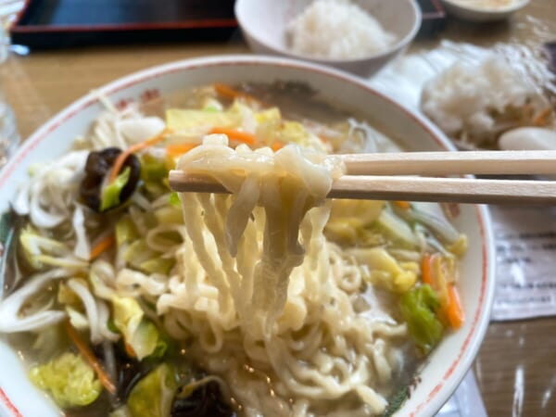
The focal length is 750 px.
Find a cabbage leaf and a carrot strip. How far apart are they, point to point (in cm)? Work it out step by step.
Cabbage leaf: at (68, 380), depth ≈ 30.5 cm
Carrot strip: at (91, 359), depth ≈ 31.4 cm
Offset across the image ≈ 1.0 cm
Depth offset = 31.4 − 30.5 = 0.9 cm
Distance = √(offset across the image² + depth offset²) = √(1.0² + 0.9²) = 1.3 cm
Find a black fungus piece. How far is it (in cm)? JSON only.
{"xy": [102, 170], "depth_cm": 34.4}
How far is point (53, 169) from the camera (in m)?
0.36
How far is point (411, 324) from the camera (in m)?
0.32
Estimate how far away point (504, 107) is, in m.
0.42
